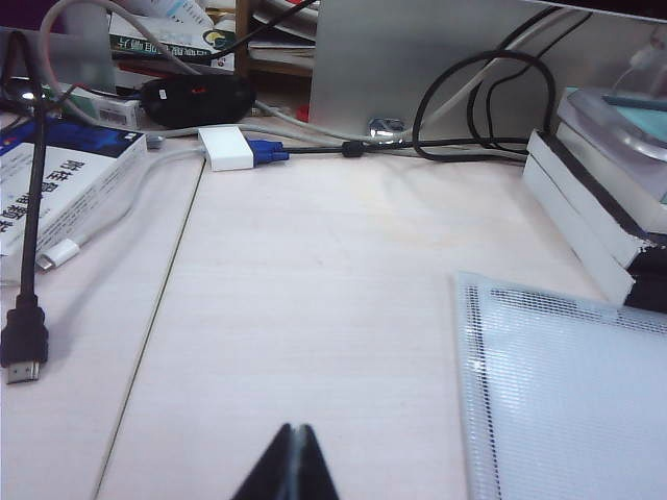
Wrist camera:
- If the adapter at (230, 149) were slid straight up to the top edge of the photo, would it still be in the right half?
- No.
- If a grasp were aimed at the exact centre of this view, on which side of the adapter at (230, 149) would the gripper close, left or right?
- Right.
